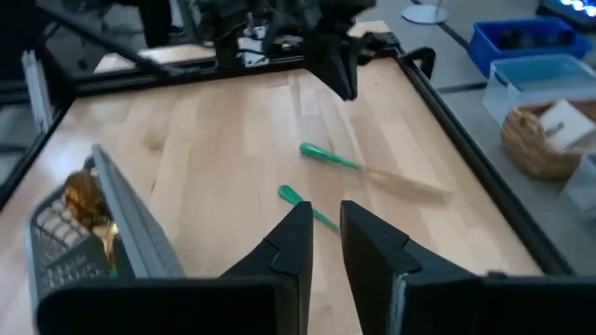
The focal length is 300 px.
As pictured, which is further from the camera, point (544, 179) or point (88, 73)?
point (544, 179)

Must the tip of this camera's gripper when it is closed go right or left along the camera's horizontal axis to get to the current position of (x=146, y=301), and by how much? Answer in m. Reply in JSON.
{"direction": "left", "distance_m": 0.028}

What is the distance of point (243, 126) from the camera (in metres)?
0.556

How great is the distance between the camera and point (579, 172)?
1.248 m

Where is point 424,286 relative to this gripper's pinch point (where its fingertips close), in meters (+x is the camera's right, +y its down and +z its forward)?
(0.011, 0.002, -0.057)

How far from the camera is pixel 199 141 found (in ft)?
1.751

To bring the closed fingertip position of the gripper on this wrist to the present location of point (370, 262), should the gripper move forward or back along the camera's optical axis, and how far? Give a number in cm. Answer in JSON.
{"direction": "back", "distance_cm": 3.5}

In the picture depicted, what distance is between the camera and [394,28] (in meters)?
2.615

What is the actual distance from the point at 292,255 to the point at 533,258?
0.405 meters

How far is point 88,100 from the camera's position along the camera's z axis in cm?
65.1

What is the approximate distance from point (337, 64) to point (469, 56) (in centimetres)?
229.8

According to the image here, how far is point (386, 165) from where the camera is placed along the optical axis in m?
0.468

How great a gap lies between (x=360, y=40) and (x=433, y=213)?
9.88 inches

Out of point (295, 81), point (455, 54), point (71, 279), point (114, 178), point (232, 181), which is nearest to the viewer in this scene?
point (114, 178)

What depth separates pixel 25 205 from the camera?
46.5 centimetres

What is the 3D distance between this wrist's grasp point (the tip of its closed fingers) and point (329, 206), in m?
0.320

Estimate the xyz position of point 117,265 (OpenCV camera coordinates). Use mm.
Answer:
(-157, 88, 266)

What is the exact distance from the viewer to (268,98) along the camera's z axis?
610mm

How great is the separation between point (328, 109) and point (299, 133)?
84mm

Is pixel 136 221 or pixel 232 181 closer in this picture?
pixel 136 221

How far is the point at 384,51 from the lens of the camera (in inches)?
26.58

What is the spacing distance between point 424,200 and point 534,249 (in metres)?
0.131

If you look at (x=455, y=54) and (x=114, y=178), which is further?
(x=455, y=54)

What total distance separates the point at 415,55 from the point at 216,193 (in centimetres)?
49.1

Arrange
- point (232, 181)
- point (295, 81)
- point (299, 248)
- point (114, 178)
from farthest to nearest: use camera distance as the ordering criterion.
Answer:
point (295, 81)
point (232, 181)
point (114, 178)
point (299, 248)

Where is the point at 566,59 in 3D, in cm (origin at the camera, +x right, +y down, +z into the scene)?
(154.0, -61.1, 171.7)

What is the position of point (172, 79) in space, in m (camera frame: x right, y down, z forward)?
(-0.269, -0.189, 0.658)
